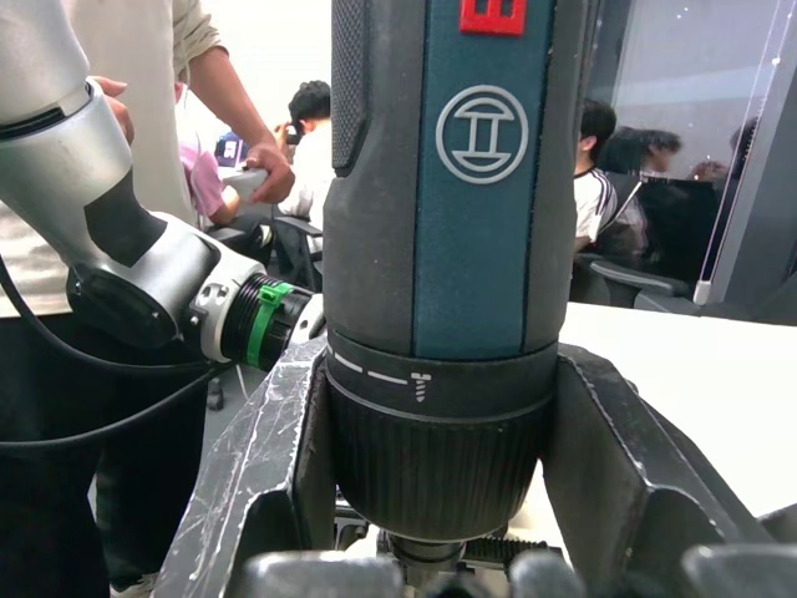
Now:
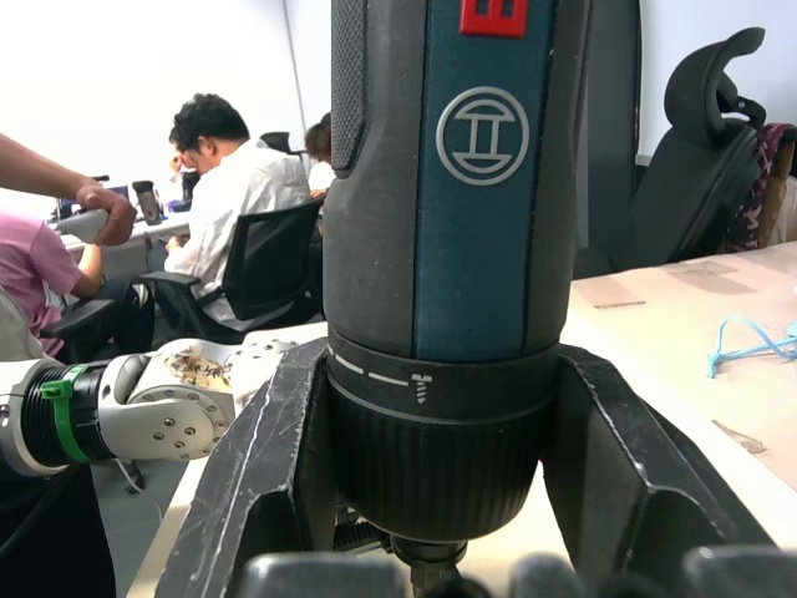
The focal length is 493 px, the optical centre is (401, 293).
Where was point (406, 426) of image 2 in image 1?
on the gripper
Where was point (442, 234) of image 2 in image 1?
moved
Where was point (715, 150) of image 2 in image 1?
out of view
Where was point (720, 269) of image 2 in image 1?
out of view
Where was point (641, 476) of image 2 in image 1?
on the gripper
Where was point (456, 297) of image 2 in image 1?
moved
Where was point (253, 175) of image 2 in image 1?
hidden
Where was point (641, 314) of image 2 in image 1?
out of view
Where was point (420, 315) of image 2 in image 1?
moved
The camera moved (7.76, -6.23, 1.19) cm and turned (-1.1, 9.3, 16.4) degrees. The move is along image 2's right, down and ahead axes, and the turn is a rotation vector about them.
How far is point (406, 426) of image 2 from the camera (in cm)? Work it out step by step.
Same point in image 1: it moves with the camera, so can't triangulate
Depth ≈ 7.0 cm
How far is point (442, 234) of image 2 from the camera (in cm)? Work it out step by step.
Same point in image 1: it moved, so can't triangulate
Depth ≈ 6.4 cm
